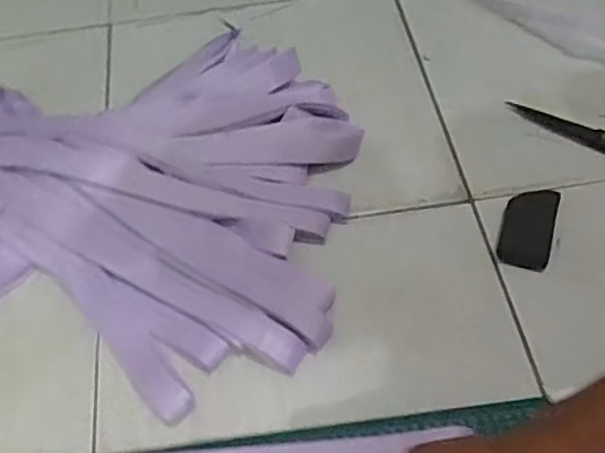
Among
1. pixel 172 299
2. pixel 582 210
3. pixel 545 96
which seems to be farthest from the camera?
pixel 545 96

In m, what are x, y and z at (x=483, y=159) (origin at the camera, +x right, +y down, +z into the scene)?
(0.198, -0.072, 0.718)

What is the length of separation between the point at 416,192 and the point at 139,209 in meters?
0.293

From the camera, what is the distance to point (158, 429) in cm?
54.0

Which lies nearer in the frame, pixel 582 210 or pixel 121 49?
pixel 582 210

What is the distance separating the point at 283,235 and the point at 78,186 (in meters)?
0.209

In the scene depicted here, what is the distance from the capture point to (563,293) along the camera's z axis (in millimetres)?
636

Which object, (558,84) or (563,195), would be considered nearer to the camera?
(563,195)

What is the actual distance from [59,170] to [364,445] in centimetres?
39.3

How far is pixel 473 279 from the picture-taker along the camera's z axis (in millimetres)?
632

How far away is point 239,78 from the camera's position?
74.6cm

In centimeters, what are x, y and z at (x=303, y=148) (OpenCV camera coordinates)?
(0.1, -8.4, 70.7)

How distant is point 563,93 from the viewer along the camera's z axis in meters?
0.774

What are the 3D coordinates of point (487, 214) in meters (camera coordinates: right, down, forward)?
(0.194, -0.012, 0.682)

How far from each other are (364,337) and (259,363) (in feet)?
0.337

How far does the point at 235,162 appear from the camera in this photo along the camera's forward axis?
0.685 m

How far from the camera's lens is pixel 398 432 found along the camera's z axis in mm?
529

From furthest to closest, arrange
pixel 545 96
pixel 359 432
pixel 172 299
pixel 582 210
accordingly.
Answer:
pixel 545 96, pixel 582 210, pixel 172 299, pixel 359 432

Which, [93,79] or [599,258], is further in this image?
[93,79]

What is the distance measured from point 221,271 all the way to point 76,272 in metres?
0.147

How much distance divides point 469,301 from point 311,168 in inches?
8.61

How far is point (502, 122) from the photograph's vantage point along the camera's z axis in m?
0.756

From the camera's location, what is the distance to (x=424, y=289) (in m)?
0.630
